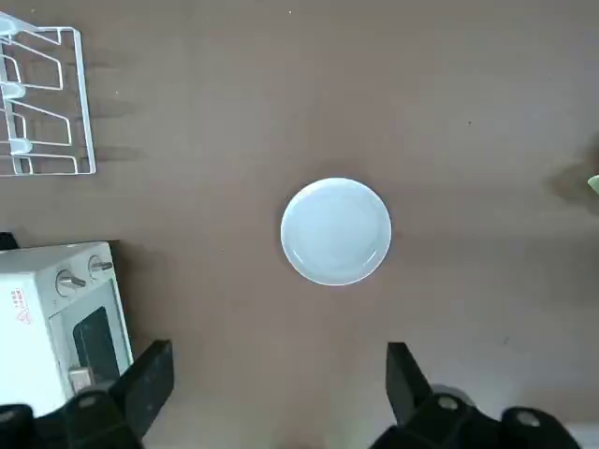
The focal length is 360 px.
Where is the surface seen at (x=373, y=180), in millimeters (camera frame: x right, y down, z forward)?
(123, -84, 614)

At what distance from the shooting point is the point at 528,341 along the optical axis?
664 mm

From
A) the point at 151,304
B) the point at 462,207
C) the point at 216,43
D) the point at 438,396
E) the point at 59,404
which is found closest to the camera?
the point at 438,396

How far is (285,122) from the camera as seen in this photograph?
0.599 metres

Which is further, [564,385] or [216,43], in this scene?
[564,385]

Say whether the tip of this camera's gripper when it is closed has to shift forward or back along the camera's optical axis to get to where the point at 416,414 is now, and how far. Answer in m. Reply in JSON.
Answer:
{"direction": "back", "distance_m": 0.063}

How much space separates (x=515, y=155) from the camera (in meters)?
0.599

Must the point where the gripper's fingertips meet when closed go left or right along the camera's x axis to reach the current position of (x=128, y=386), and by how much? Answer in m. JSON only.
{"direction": "left", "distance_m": 0.043}

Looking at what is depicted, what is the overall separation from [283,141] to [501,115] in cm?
35.9

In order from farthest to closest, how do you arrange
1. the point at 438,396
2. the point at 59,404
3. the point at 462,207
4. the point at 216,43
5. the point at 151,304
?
1. the point at 151,304
2. the point at 462,207
3. the point at 216,43
4. the point at 59,404
5. the point at 438,396

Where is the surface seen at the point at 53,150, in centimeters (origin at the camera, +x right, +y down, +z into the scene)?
(-42.3, -13.6, 61.5)

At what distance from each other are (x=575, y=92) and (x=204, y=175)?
2.031 ft

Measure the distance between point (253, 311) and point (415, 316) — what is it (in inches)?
11.64

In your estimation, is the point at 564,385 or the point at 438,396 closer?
the point at 438,396

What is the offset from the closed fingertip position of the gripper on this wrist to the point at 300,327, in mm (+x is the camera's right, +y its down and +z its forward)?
(8, 131, 514)

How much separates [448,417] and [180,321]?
653mm

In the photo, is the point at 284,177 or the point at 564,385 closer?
the point at 284,177

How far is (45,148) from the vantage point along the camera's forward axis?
0.615 metres

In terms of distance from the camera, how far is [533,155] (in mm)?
599

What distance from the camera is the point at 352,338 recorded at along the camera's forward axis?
2.205 ft

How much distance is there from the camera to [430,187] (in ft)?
2.014

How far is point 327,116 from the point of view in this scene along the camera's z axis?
1.954 ft

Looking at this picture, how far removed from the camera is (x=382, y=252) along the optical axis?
2.040 feet

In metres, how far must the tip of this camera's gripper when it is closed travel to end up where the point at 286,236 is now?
0.468

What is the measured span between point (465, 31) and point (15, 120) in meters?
0.752

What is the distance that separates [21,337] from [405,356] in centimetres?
52.7

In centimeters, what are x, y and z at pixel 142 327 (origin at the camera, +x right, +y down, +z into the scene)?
(-29.8, 18.5, 67.9)
